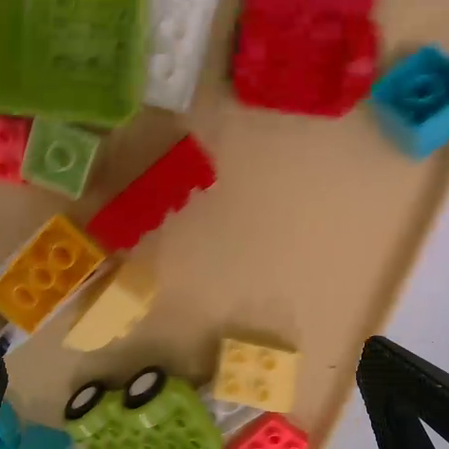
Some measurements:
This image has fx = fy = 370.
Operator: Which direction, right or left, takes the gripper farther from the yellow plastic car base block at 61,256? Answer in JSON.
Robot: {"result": "right"}
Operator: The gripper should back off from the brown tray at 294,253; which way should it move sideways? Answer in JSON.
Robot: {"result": "left"}
